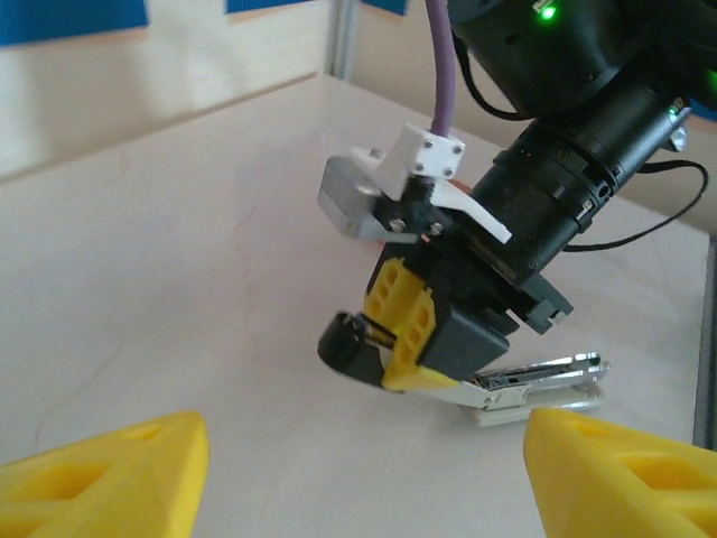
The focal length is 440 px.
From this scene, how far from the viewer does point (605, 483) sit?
0.064 m

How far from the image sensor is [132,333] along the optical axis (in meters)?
0.367

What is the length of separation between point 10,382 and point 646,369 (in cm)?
54.3

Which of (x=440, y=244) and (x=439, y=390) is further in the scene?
(x=439, y=390)

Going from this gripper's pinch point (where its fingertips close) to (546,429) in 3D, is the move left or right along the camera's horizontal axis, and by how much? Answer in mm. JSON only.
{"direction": "right", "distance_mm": 34}

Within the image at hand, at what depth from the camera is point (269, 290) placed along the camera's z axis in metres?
0.424

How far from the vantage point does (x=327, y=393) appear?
35.3cm

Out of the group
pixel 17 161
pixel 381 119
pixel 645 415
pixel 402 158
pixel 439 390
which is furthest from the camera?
pixel 381 119

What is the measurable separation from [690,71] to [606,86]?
0.105 ft

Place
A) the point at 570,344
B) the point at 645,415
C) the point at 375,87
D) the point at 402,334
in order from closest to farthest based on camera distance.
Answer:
the point at 402,334 → the point at 645,415 → the point at 570,344 → the point at 375,87

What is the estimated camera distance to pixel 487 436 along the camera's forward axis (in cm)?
34.6

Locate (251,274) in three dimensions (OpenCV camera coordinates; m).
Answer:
(-0.107, 0.006, 0.437)

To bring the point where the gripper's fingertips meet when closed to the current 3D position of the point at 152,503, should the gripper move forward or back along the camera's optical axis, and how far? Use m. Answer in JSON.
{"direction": "back", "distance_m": 0.022}

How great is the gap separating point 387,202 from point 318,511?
0.221 m

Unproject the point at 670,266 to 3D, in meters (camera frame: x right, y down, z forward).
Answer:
(0.394, -0.003, 0.551)

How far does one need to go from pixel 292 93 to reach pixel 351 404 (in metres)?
0.598

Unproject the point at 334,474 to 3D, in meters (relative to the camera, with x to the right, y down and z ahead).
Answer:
(-0.017, 0.144, 0.307)

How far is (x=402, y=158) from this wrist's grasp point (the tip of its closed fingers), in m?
0.107

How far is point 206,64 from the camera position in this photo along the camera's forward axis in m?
0.647

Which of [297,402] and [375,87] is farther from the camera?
[375,87]

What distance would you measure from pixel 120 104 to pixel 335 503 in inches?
21.40

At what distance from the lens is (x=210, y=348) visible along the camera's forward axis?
0.368 m

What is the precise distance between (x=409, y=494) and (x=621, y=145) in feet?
0.831

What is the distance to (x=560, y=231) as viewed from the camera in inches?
8.38

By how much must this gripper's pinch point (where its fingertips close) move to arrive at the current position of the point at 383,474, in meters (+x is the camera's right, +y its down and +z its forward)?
(0.016, 0.112, 0.219)

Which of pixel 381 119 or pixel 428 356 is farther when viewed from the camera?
pixel 381 119

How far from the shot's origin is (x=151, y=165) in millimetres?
548
